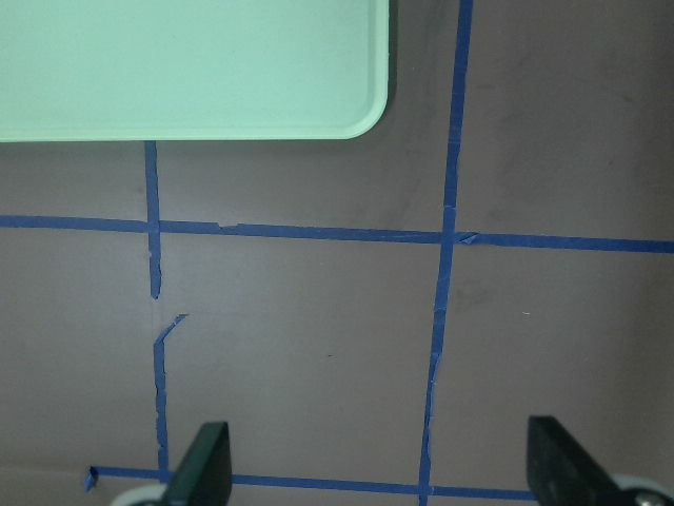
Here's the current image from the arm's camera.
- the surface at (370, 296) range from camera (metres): 0.41
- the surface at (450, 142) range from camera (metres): 0.38
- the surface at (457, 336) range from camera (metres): 0.42
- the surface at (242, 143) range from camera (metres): 0.39
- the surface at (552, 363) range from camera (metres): 0.42
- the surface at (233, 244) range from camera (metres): 0.41
